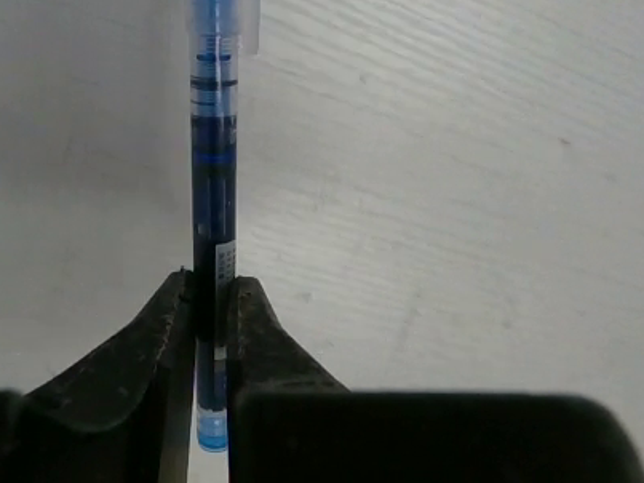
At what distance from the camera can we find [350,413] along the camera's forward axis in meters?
0.035

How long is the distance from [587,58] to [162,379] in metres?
0.149

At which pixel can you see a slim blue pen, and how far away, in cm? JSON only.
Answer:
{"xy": [211, 160], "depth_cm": 12.2}

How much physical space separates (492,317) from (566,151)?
56 mm

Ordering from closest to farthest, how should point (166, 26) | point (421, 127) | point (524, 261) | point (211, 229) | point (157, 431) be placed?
point (157, 431)
point (211, 229)
point (166, 26)
point (421, 127)
point (524, 261)

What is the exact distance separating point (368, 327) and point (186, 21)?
10.7 cm

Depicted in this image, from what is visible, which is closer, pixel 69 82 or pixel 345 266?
pixel 69 82

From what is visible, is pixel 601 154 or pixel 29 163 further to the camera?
pixel 601 154

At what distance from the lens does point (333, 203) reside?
18.3 cm

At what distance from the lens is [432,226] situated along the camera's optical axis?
192 millimetres

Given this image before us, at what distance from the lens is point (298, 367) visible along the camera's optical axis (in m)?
0.091

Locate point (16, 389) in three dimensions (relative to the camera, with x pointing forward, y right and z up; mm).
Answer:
(190, -97, -47)

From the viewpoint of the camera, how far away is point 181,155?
0.168 metres

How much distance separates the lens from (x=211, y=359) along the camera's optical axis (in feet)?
0.454

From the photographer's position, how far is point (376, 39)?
16.5 centimetres

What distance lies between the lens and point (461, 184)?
0.188 m

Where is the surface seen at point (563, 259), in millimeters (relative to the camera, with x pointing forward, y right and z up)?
(205, 74, -5)
